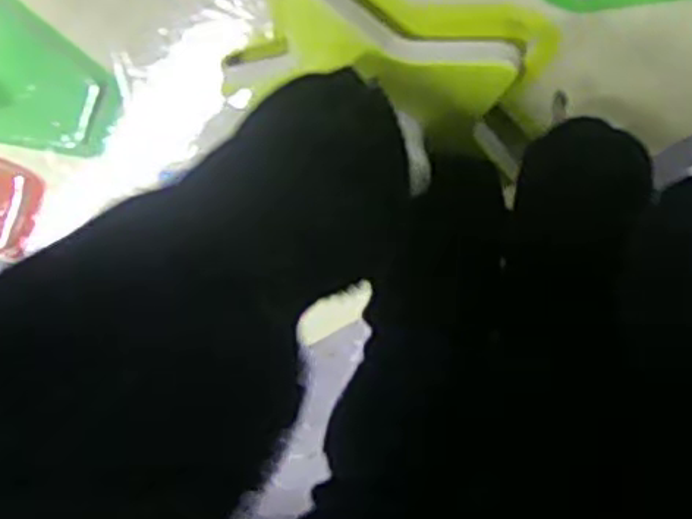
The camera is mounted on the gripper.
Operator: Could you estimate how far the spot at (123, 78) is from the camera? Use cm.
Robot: 12.8
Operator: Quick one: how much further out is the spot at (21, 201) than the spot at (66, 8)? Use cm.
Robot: 6.3
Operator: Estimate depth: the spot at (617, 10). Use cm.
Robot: 8.8
